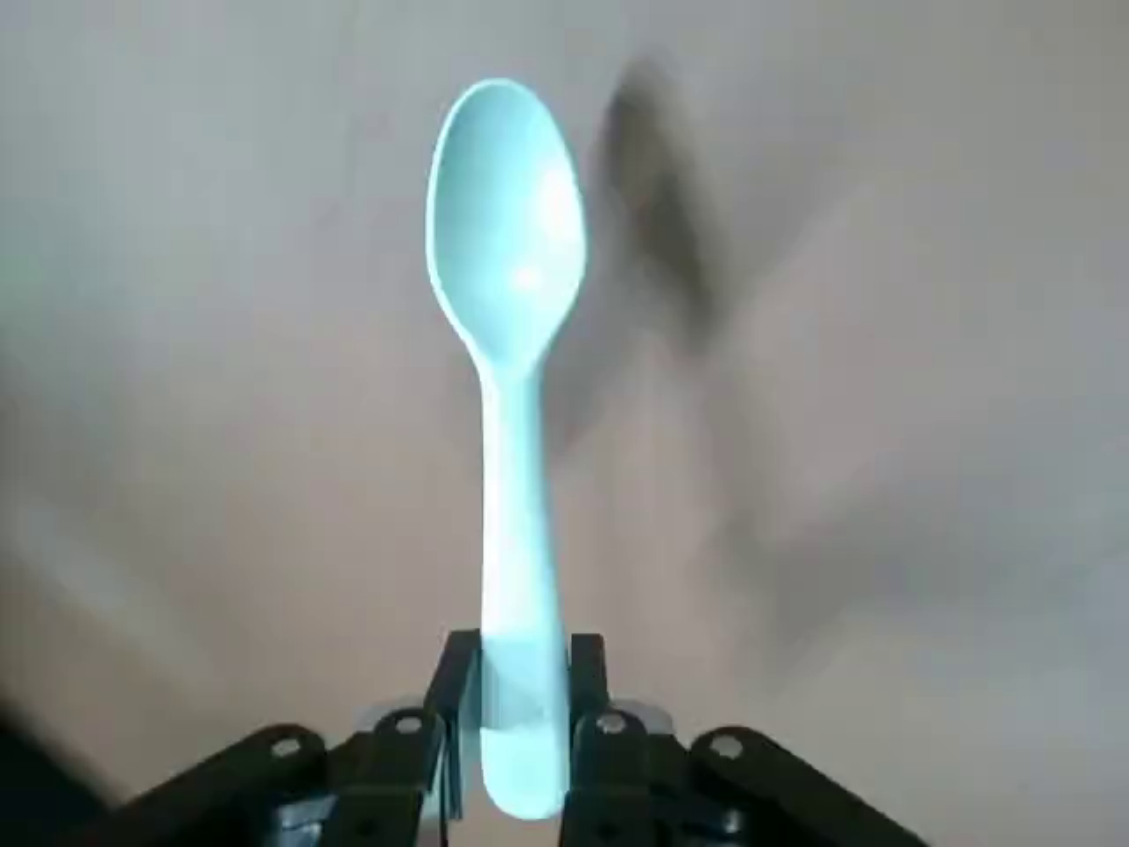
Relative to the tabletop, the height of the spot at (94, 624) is 0.0 cm.
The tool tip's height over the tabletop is 5.8 cm.
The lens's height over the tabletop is 15.9 cm.
